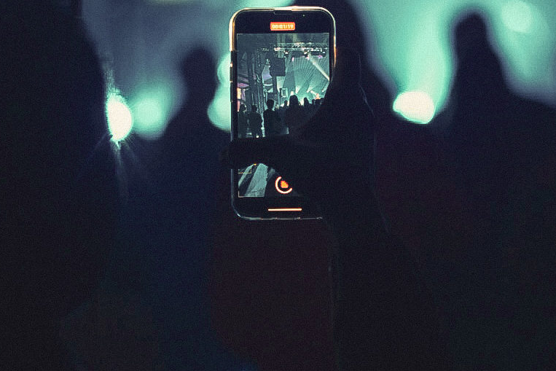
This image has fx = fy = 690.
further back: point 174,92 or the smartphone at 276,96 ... point 174,92
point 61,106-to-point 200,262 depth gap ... 9.0 inches
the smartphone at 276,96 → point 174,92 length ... 5.4 inches
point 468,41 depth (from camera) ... 25.9 inches
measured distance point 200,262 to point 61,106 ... 10.1 inches
